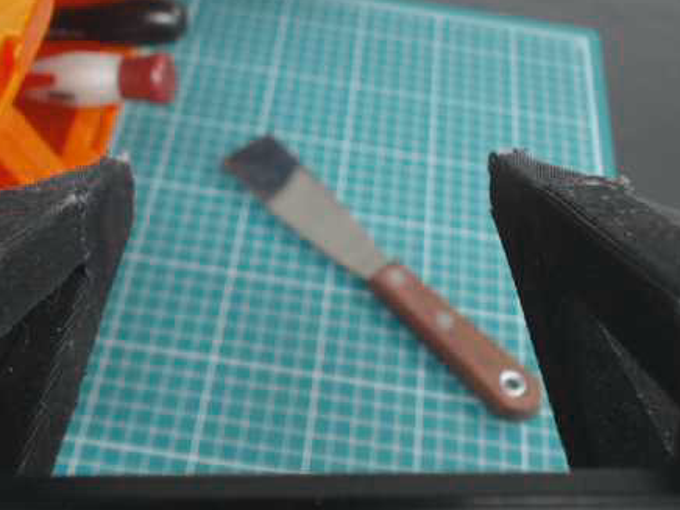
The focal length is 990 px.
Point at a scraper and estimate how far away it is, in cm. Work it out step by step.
Location: (373, 267)
Edge pixels: (243, 147), (534, 414)
Size in the image = sqrt((534 - 243)^2 + (414 - 147)^2) = 395 px
Actual size ≈ 21.2 cm
Distance = focal length * actual size / size in the image = 990 * 21.2 / 395 = 53.1 cm
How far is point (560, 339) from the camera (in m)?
0.135
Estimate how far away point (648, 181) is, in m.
0.590
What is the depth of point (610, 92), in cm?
63.9
